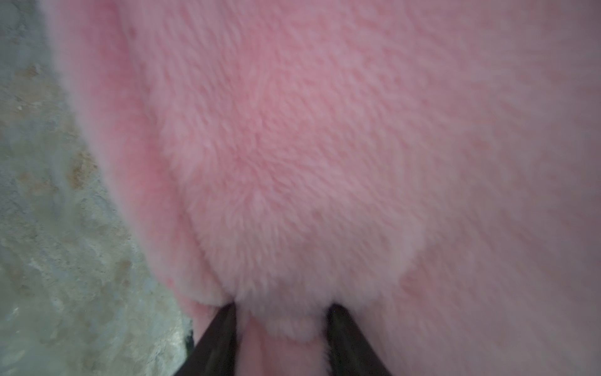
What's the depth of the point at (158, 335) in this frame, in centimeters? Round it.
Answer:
I'd say 14 centimeters.
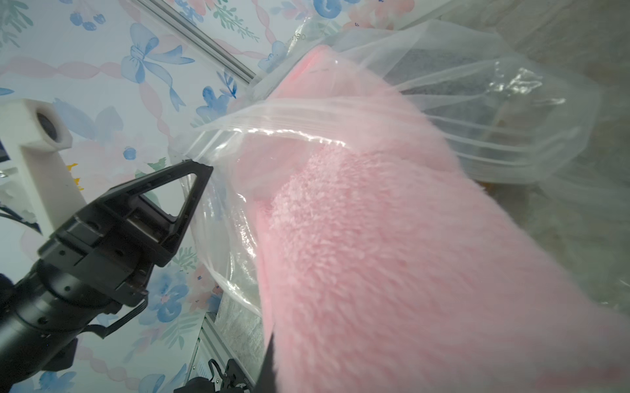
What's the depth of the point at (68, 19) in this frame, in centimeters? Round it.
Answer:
I'd say 49 centimeters.
